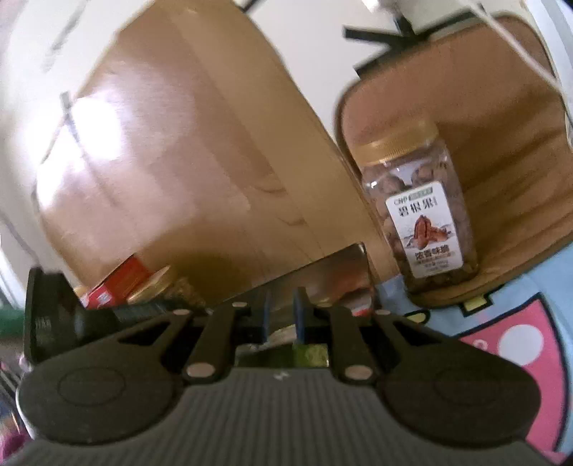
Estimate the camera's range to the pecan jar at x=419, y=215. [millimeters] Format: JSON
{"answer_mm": 209}
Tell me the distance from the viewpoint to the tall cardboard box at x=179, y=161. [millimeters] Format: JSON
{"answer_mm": 362}
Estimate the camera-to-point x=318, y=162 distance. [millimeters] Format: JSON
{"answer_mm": 323}
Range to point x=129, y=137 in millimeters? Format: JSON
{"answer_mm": 359}
